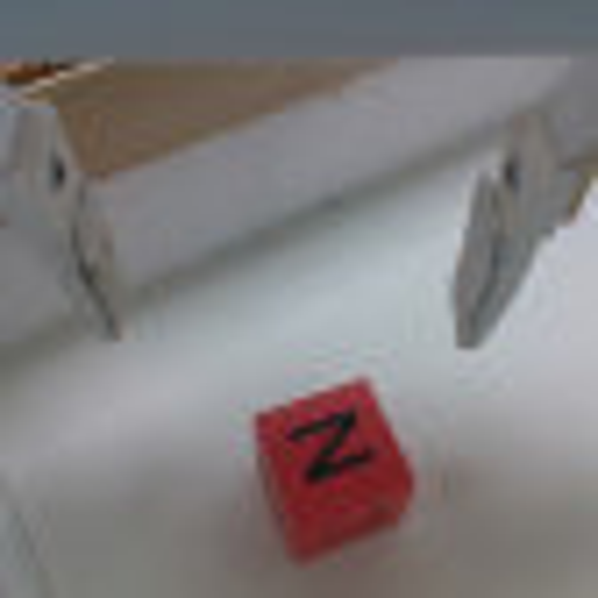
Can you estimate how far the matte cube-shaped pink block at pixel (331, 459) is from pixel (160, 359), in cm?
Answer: Roughly 8.2 cm.
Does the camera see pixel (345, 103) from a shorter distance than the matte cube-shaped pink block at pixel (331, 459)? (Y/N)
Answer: N.
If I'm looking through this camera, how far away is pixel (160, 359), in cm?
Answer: Roughly 25.5 cm.
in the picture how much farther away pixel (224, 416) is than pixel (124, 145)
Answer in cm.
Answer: Roughly 3.8 cm.
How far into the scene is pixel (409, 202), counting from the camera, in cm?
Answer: Roughly 29.6 cm.
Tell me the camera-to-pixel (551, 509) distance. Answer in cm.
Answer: Roughly 22.8 cm.
